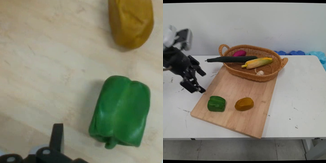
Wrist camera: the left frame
**I need the width of the blocky green bell pepper at (x=120, y=111). In m, please. Reply in plain English.**
The true width of the blocky green bell pepper at (x=120, y=111) is 0.059 meters.

**What's the physical length of the blocky green bell pepper at (x=120, y=111), in m? Reply in plain English.**
Lengthwise, the blocky green bell pepper at (x=120, y=111) comes in at around 0.087 meters.

